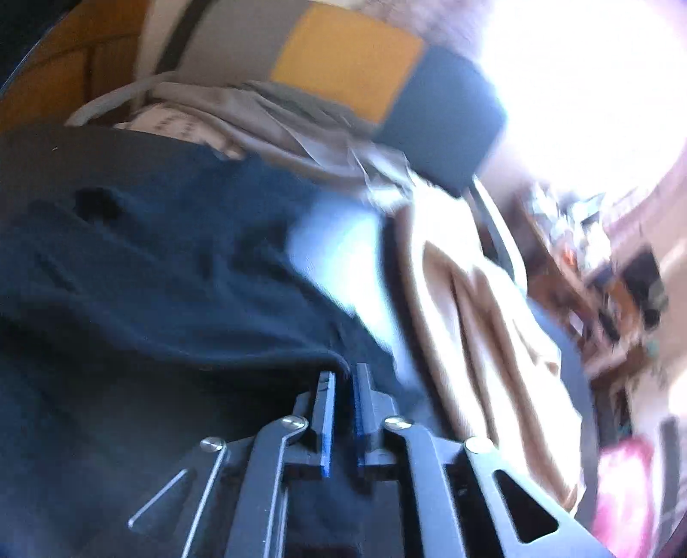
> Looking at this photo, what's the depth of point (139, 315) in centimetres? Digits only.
13.8
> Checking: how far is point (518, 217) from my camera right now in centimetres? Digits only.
107.2
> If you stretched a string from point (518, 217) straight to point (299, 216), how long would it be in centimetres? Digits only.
127.5
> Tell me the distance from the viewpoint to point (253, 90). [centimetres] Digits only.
53.3
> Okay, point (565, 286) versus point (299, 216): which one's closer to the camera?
point (299, 216)
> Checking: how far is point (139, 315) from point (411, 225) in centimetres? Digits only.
27.0
